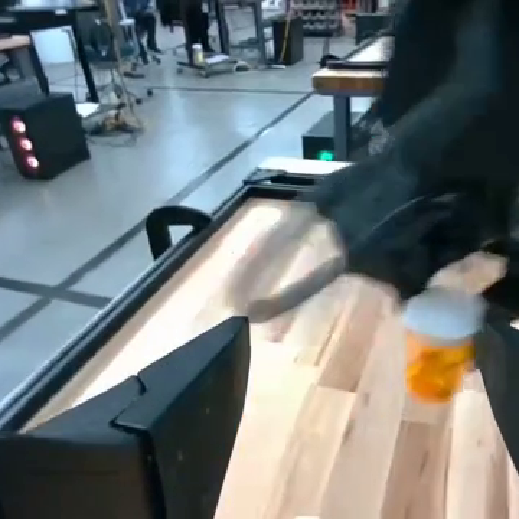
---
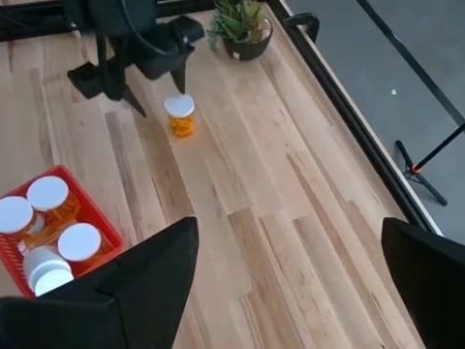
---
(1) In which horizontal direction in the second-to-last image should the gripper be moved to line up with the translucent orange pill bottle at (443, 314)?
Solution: right
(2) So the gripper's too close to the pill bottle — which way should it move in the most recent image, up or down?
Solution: up
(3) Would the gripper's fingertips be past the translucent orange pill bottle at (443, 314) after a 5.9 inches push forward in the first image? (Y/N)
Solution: Y
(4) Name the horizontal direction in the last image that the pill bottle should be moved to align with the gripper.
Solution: right
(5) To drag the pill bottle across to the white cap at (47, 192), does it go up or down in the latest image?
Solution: up
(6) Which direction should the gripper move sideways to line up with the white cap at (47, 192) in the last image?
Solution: left
